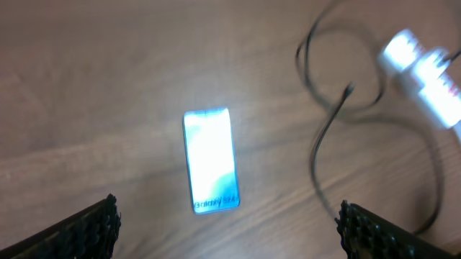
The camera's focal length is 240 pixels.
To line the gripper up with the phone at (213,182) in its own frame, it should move 28 millimetres to the left and 167 millimetres down.
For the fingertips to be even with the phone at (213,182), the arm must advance 227 millimetres.
